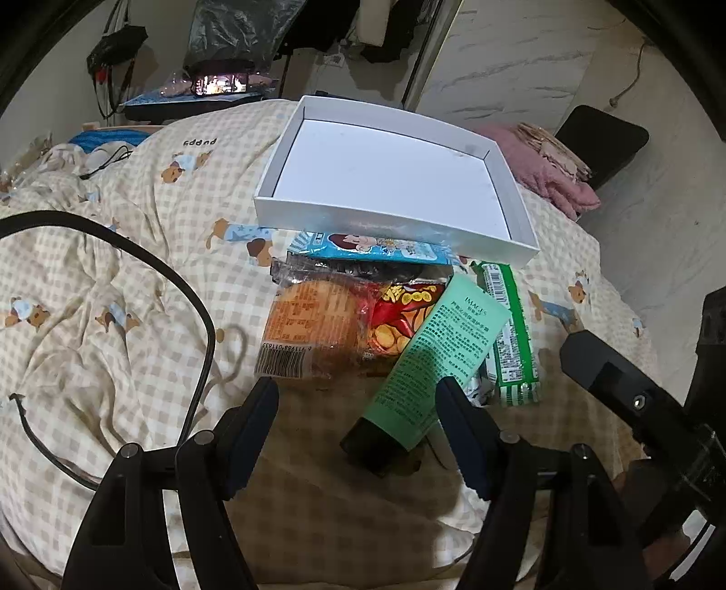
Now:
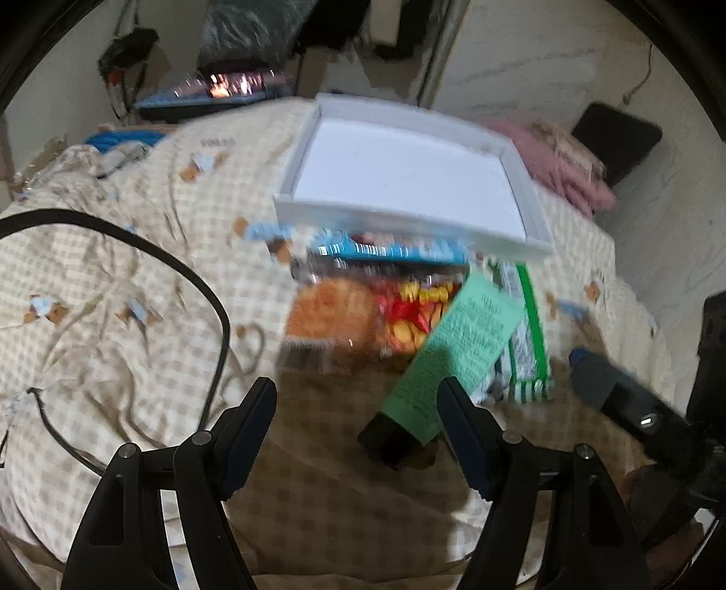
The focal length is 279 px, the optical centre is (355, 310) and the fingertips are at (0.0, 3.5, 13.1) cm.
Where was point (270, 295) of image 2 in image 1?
[249, 298]
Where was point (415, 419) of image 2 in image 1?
[399, 425]
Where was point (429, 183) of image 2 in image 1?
[412, 185]
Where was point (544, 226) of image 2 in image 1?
[529, 228]
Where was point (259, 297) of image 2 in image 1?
[239, 300]
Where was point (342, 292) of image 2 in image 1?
[323, 295]
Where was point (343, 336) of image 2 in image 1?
[324, 340]
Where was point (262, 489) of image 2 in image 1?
[243, 497]
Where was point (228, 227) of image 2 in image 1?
[209, 229]
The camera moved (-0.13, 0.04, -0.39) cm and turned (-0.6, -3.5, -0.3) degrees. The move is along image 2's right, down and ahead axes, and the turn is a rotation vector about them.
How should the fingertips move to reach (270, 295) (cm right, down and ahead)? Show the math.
Match in image 1: (249, 298)
Lens distortion: small
With the camera's turn undone = (249, 298) rotated by (0.6, 3.5, 0.3) degrees = (268, 295)
Shift in x = 268 - 270 = -2 px, too small to triangulate
Depth by eye ≈ 20.2 cm
Right of the camera ≈ -6.4 cm
Down from the camera ≈ -1.1 cm
From the fingertips = (right, down, depth) - fingertips = (-6.4, -1.1, 20.2) - (0.0, 3.5, 13.1) = (-6.4, -4.6, 7.1) cm
Between the fingers? no
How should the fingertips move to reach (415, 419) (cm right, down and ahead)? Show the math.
Match in image 1: (399, 425)
Lens distortion: small
With the camera's turn undone = (399, 425) rotated by (0.6, 3.5, 0.3) degrees = (416, 423)
Shift in y = 423 - 419 = 4 px, too small to triangulate
Depth by eye ≈ 13.4 cm
Right of the camera ≈ 3.1 cm
Down from the camera ≈ 5.7 cm
From the fingertips = (right, down, depth) - fingertips = (3.1, 5.7, 13.4) - (0.0, 3.5, 13.1) = (3.1, 2.2, 0.3) cm
Between the fingers? no
